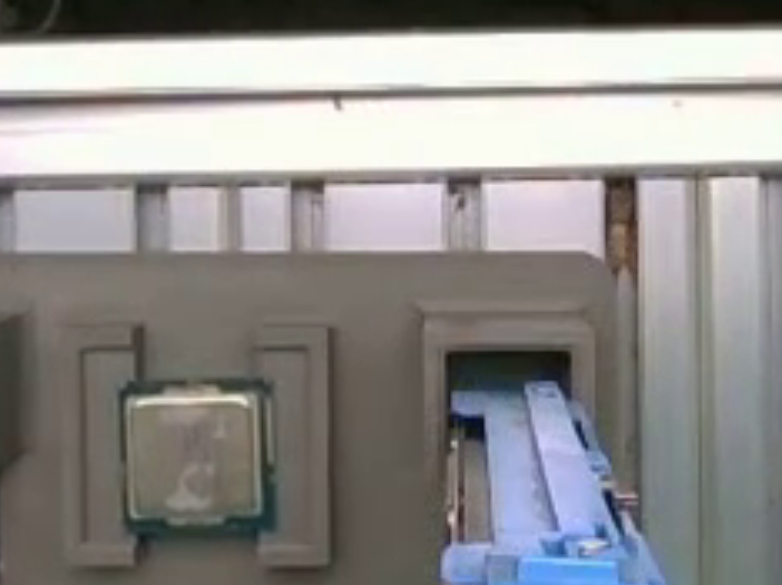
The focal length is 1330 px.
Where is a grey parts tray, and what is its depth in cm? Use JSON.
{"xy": [359, 335], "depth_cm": 33.0}
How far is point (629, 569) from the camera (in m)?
0.16
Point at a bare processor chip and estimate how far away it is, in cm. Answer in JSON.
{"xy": [202, 462], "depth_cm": 31.8}
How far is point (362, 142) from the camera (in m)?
0.34
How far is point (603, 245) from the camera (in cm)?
33.9
